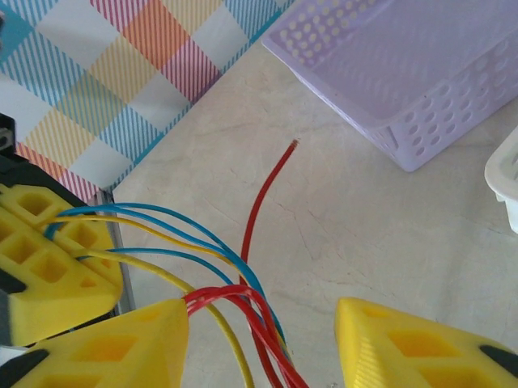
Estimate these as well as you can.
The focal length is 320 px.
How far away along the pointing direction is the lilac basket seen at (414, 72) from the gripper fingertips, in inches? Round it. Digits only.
12
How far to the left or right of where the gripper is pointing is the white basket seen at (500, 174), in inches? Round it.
5 to the right
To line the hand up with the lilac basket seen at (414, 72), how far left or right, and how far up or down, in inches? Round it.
7 to the right / 2 up
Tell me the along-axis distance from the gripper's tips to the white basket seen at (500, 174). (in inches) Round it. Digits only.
3
